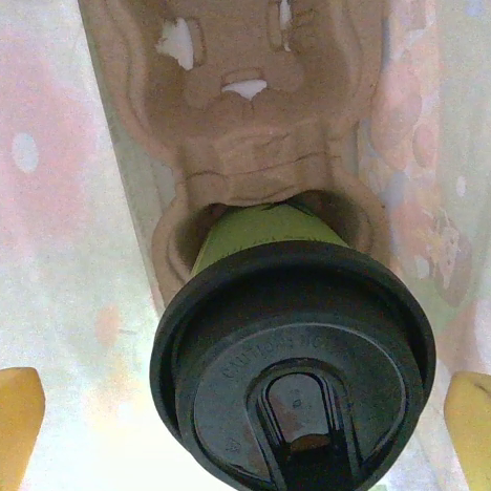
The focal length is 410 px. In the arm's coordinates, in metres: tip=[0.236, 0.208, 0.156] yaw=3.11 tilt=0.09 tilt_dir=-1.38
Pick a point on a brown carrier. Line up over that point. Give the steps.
Brown carrier: pixel (242, 97)
Where the gripper would land: (247, 348)
Offset right in the picture ≈ -0.004 m
Offset up in the picture ≈ 0.058 m
Picture right, in the arm's axes = (cos(yaw), sin(yaw)) = (cos(3.11), sin(3.11)) = (-1.000, 0.032)
Picture up, in the arm's axes = (-sin(yaw), cos(yaw)) = (-0.032, -1.000)
Move = offset right * picture right + offset up * picture up = -0.004 * (-1.000, 0.032) + 0.058 * (-0.032, -1.000) = (0.002, -0.058) m
Target = tip + move = (0.236, 0.208) + (0.002, -0.058) = (0.238, 0.150) m
Distance to move = sqrt(0.002^2 + (-0.058)^2) = 0.058 m
Lined up already (within 0.02 m)? 0.058 >= 0.02, so no
